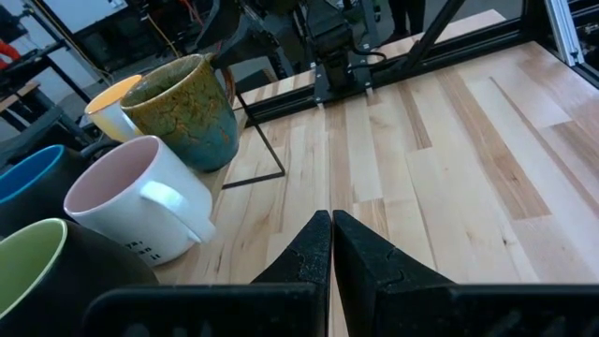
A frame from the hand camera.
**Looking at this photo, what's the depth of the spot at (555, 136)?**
I'd estimate 397 mm.

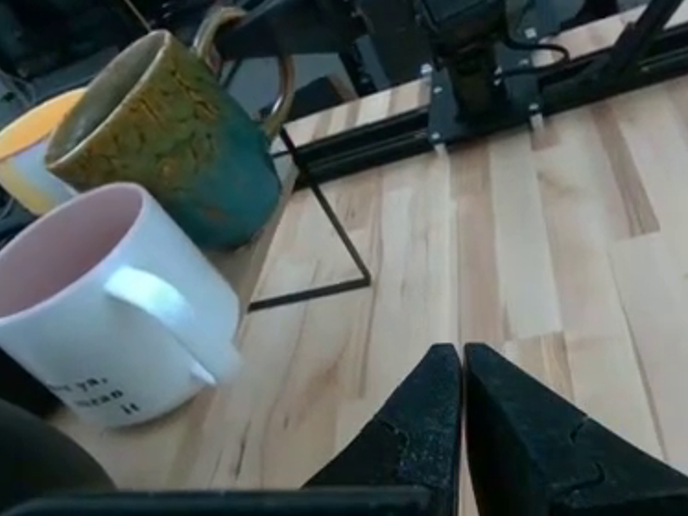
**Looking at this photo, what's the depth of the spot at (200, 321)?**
I'd estimate 274 mm.

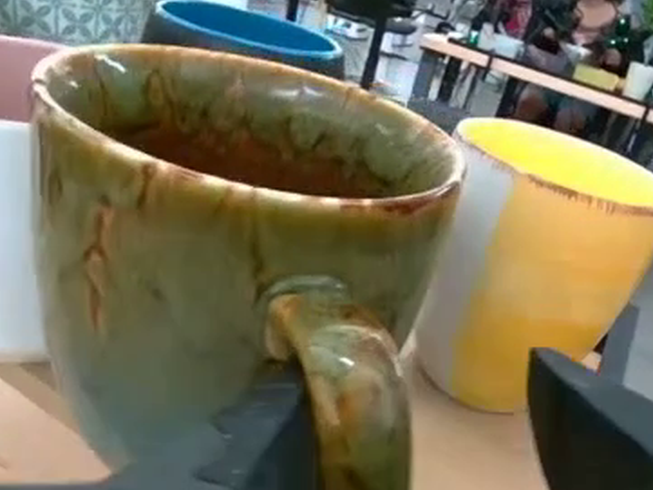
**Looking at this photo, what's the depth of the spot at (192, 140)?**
I'd estimate 169 mm.

